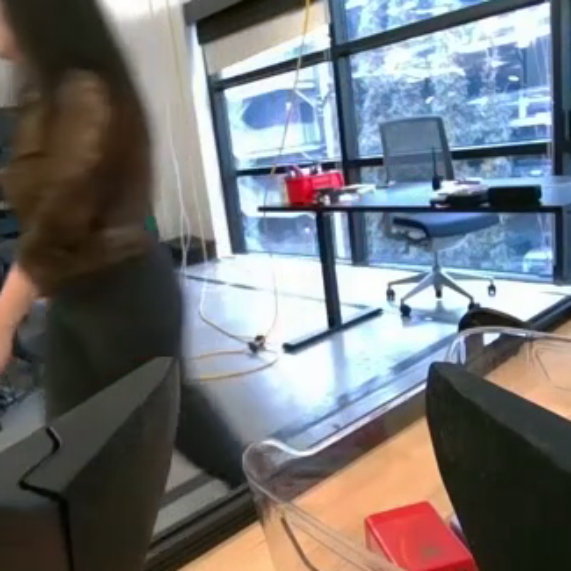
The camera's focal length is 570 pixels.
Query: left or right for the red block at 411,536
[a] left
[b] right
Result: [b]
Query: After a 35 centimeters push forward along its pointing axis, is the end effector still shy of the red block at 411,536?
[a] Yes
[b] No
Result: [b]
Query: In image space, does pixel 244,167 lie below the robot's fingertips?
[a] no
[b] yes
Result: [a]
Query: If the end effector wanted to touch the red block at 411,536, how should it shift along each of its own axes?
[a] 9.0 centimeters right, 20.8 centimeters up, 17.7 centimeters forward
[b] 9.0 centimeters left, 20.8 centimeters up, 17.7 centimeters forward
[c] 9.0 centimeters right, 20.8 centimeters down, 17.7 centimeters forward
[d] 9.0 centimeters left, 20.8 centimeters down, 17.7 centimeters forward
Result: [c]
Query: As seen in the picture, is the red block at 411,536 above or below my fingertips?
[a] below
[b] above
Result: [a]
